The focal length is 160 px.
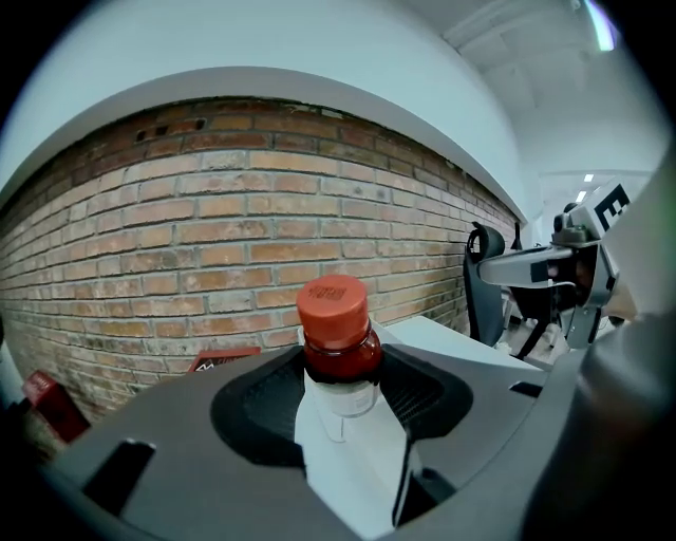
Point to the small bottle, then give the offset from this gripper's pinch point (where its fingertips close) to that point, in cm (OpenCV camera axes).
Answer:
(339, 355), offset (-0.8, -1.4, -4.2)

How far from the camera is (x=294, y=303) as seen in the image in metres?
0.40

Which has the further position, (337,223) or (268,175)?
(337,223)

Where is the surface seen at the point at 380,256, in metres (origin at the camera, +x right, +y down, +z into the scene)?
(0.130, -0.043, 0.492)

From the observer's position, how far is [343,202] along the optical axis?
0.42 m

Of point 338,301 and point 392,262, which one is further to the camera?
point 392,262

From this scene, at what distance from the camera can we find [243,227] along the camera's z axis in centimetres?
32.7

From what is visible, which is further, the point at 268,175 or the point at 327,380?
the point at 268,175

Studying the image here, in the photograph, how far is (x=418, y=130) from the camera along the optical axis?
382 mm

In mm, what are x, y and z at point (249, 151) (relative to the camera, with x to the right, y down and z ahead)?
(-216, -285, 302)

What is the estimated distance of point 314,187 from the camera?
38.0cm

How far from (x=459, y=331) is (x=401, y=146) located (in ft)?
3.47

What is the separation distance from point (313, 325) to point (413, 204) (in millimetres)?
596

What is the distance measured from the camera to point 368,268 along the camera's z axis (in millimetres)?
477

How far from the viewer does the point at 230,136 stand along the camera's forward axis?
27.4cm

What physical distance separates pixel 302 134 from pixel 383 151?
26.7 centimetres

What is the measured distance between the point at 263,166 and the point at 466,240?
37.13 inches

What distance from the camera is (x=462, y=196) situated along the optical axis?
2.159 ft
